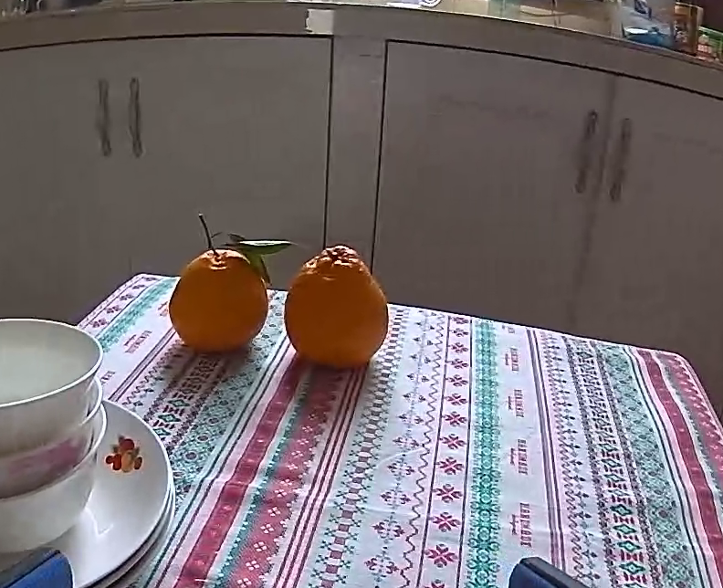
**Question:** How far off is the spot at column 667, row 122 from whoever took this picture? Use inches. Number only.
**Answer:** 42.2

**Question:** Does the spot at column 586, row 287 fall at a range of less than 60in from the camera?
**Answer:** Yep.

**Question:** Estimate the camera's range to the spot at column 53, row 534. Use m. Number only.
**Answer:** 0.288

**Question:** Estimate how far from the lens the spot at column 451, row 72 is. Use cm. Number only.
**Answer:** 108.1

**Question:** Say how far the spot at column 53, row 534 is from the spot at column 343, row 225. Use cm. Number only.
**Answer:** 95.0

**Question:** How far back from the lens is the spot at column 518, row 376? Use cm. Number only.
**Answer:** 55.6

